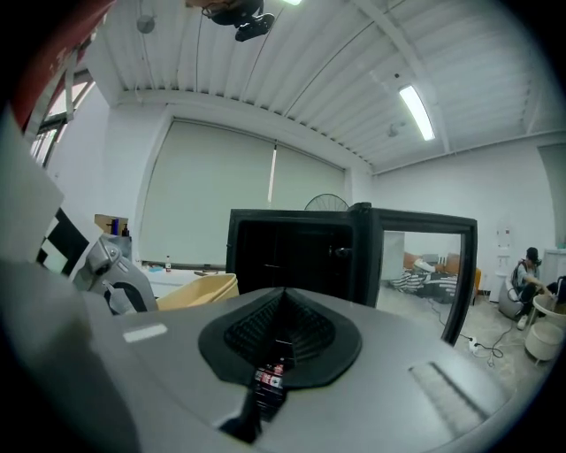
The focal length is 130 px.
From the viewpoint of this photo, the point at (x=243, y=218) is 0.38 m away.
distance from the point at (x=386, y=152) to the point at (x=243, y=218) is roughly 3.55 m
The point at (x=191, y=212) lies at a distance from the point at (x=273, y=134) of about 1.82 m.
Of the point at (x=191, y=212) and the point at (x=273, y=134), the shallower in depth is the point at (x=191, y=212).
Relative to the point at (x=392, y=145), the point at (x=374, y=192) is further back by 0.96 m.
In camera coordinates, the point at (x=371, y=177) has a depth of 3.14 m.
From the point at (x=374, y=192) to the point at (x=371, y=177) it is 0.44 m.
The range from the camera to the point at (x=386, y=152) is 2.40 m.
